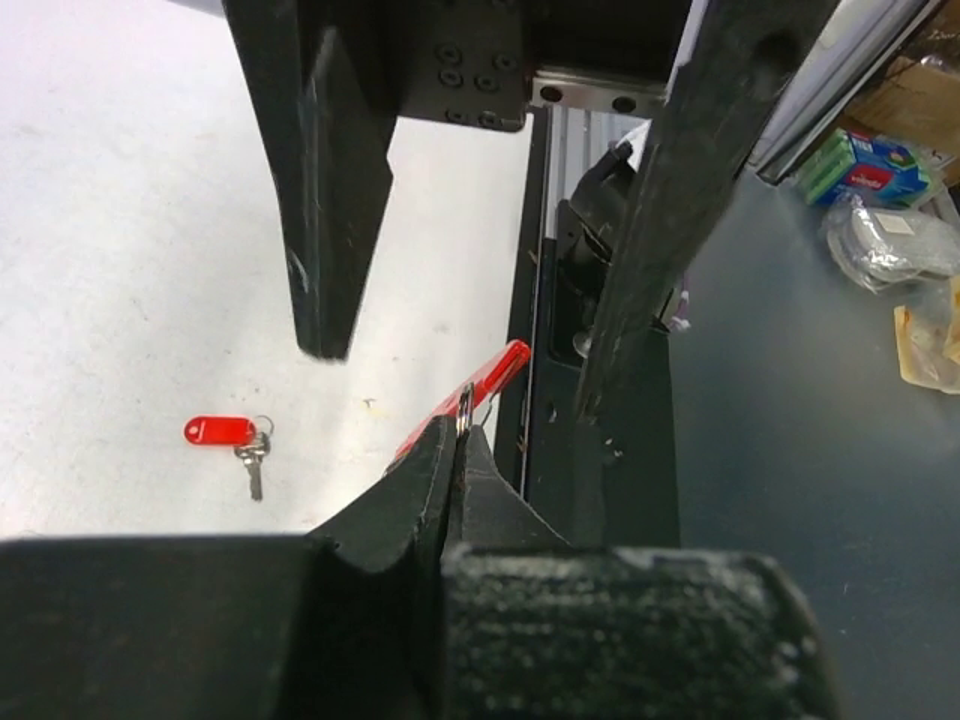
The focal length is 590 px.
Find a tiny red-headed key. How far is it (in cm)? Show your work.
Location: (204, 428)
Opposite edges: (185, 430), (254, 430)
Apparent size = 254 - 185 = 69 px
Actual size ≈ 4.8 cm
Depth = focal length × actual size / apparent size = 590 × 4.8 / 69 = 41.0 cm
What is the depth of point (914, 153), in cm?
73.1
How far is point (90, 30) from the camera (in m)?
0.586
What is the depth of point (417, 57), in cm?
15.1
